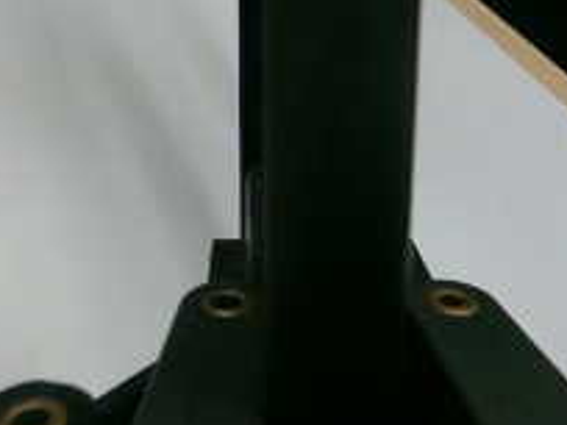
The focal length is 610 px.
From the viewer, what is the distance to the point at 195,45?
32.9cm

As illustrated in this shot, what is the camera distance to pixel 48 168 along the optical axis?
0.764 ft

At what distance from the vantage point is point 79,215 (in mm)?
221

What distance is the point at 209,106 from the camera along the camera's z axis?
0.966ft

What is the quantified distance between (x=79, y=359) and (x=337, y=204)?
158 mm

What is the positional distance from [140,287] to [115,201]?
41 millimetres

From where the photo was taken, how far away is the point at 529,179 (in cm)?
34.4

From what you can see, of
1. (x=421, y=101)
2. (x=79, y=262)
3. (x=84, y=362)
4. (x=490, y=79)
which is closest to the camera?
(x=84, y=362)

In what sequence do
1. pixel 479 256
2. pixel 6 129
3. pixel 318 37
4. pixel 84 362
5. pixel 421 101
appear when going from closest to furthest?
1. pixel 318 37
2. pixel 84 362
3. pixel 6 129
4. pixel 479 256
5. pixel 421 101

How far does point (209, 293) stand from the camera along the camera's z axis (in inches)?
3.10

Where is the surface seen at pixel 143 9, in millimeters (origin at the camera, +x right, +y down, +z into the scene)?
(-81, -118, 339)

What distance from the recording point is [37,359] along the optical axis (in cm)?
18.0

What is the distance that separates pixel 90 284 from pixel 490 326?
0.530 feet

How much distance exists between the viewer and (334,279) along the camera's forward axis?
51 millimetres

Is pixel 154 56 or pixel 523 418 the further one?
pixel 154 56

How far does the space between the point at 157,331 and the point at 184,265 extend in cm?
3.0

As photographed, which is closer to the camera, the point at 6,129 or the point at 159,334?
the point at 159,334

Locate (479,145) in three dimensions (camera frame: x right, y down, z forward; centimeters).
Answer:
(11.3, -3.9, 35.2)

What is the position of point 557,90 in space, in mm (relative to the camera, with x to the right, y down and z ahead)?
(223, -100, 497)

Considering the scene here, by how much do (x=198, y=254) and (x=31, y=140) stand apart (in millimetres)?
85

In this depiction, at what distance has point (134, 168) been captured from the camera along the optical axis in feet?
0.816

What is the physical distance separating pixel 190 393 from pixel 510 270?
251mm

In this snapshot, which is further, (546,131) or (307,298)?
(546,131)
